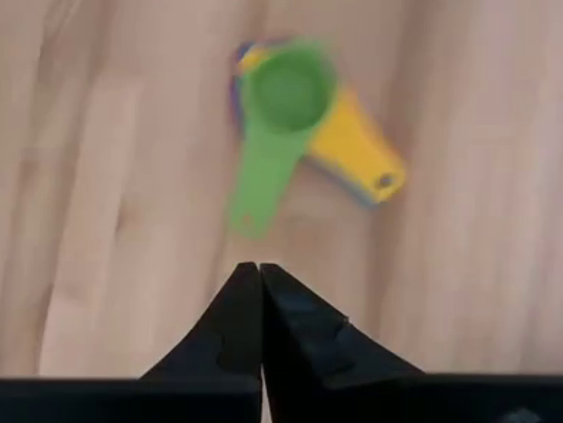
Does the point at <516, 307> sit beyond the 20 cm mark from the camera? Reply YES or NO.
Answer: YES
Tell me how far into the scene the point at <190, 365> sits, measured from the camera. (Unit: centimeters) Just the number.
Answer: 6.0
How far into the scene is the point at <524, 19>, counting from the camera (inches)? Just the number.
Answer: 15.7
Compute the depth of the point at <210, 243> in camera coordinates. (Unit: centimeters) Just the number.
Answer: 38.0
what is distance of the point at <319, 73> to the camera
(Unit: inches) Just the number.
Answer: 12.7
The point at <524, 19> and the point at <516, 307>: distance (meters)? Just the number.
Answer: 0.234
